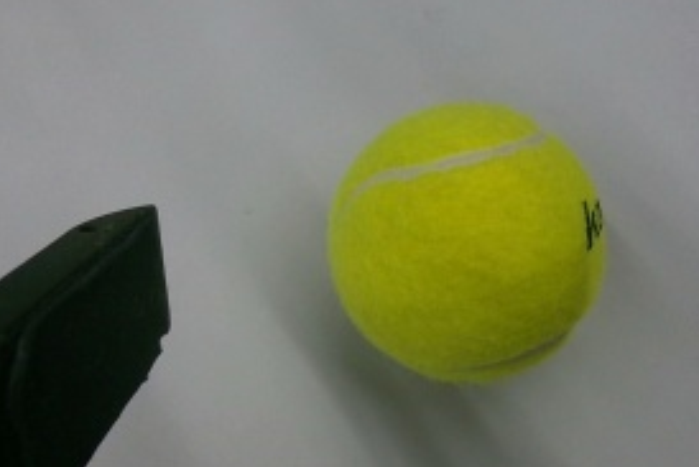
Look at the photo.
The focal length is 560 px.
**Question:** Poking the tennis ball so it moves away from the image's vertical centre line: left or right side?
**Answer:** Left.

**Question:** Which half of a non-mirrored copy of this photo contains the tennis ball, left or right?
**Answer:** Right.

